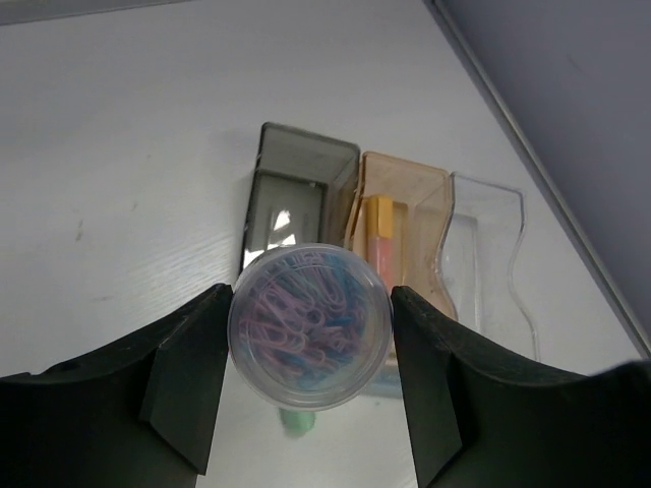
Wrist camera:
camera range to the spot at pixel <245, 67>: 0.380 meters.
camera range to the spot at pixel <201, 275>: 0.312 meters.
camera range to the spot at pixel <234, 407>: 0.292 meters.
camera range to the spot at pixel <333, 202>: 0.342 meters.
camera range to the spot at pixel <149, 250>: 0.304 meters.
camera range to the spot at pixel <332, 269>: 0.150 meters.
